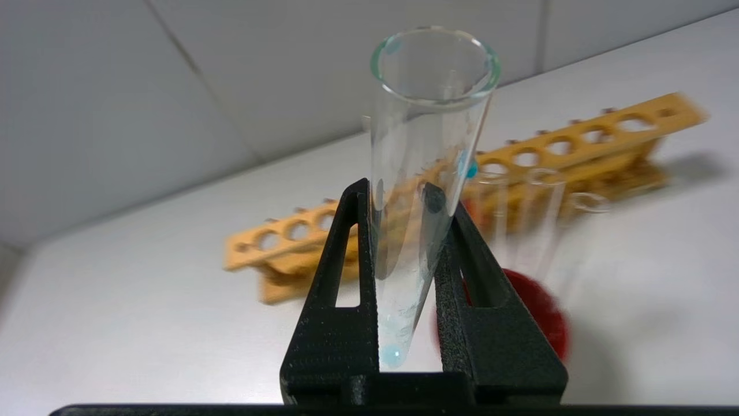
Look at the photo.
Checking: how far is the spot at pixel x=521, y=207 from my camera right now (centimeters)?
I'd estimate 37.1 centimeters.
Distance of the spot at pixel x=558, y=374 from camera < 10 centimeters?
Yes.
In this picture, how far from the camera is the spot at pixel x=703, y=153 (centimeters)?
Depth: 36.9 centimeters.
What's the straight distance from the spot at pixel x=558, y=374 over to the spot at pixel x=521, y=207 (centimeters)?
approx 33.0 centimeters
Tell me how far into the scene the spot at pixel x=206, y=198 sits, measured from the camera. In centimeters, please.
It's roughly 53.7 centimeters from the lens.
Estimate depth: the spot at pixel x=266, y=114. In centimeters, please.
Its depth is about 48.7 centimeters.
